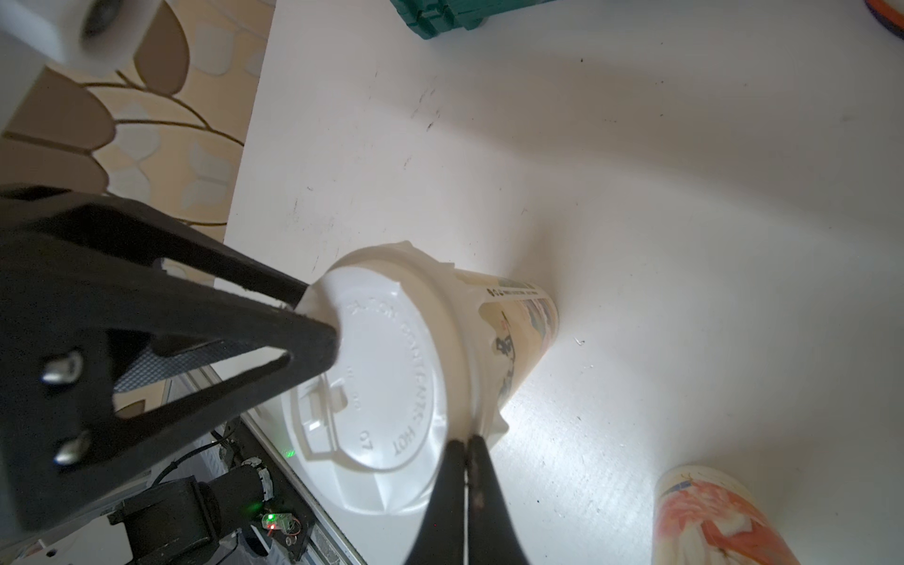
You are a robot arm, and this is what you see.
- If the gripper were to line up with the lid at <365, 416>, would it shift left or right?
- For the lid at <365, 416>, it's left.
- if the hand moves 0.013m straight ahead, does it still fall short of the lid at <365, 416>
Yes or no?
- Yes
